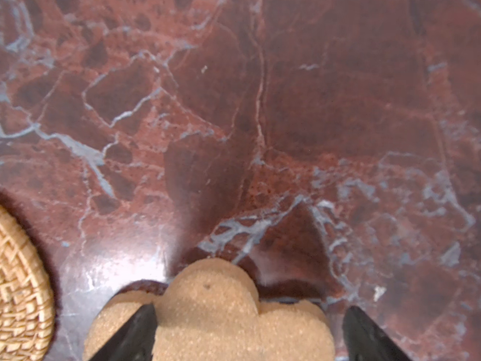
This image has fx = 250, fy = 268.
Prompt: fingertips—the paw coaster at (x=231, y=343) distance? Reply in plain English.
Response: The paw coaster at (x=231, y=343) is located 1.3 cm from the end effector's fingertips.

